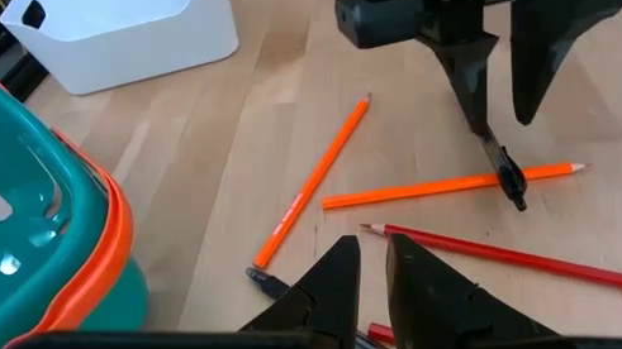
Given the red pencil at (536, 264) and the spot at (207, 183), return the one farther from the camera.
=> spot at (207, 183)
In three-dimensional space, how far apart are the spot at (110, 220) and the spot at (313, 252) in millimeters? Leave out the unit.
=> 114
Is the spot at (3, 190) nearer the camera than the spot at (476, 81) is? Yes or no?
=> No
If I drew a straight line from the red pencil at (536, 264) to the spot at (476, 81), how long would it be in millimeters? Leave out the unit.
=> 107
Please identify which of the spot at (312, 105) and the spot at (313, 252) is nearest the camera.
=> spot at (313, 252)
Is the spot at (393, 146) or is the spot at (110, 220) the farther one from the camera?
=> spot at (393, 146)
